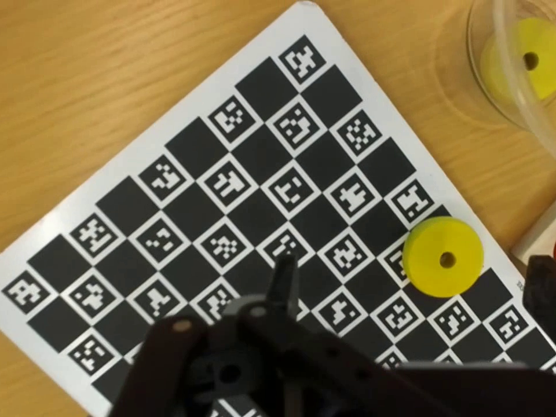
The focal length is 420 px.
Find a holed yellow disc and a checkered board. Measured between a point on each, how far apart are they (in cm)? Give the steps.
Holed yellow disc: at (443, 248), depth ≈ 19.1 cm
Checkered board: at (283, 165), depth ≈ 19.0 cm
Offset in the image plane ≈ 8.0 cm
Depth offset = 19.1 − 19.0 = 0.1 cm
Straight-line distance = √(offset in the image plane² + depth offset²) = √(8.0² + 0.1²) = 8.0 cm
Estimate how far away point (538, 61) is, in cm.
18.2
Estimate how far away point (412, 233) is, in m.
0.195
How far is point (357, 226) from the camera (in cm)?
19.6
